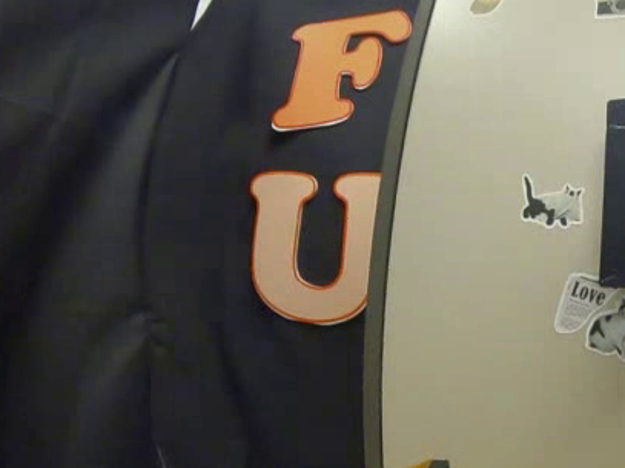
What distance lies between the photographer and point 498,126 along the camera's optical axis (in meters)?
0.377

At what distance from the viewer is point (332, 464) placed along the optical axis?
0.956 metres

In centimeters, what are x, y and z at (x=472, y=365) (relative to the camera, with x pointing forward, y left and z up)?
(36.7, -12.2, -12.1)

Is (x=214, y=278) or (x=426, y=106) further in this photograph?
(x=214, y=278)

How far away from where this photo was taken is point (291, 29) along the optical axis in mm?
1162

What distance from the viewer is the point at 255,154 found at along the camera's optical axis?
3.643 ft

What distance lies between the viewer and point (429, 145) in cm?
43.0

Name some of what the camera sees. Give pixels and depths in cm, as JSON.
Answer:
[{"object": "pale shoe cabinet", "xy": [507, 401], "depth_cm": 34.1}]

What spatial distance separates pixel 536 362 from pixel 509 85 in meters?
0.263

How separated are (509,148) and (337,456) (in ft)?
2.780

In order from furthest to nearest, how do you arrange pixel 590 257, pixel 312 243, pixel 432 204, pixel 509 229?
pixel 312 243 → pixel 432 204 → pixel 509 229 → pixel 590 257

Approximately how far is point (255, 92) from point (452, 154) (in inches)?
33.27

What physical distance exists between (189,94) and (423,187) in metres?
0.943

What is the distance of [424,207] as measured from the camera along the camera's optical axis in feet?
1.383

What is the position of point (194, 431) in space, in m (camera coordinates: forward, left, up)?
(1.055, 0.328, -0.487)

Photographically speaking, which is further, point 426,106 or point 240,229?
point 240,229

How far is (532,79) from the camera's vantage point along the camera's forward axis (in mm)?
361

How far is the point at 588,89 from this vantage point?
0.319 meters
